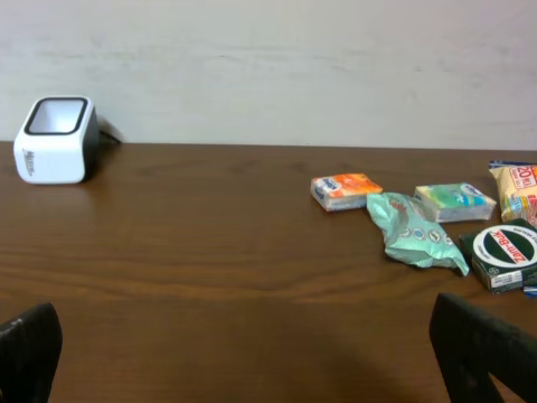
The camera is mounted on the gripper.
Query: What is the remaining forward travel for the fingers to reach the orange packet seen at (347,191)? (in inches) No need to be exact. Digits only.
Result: 13
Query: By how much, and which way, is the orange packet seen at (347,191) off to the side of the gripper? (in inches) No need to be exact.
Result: right 5
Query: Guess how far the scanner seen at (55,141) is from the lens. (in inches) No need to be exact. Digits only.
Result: 18
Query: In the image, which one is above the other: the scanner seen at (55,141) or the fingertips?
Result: the scanner seen at (55,141)
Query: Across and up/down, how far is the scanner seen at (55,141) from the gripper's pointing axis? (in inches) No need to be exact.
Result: left 9, then down 2
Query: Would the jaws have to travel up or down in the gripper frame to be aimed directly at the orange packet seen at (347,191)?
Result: down
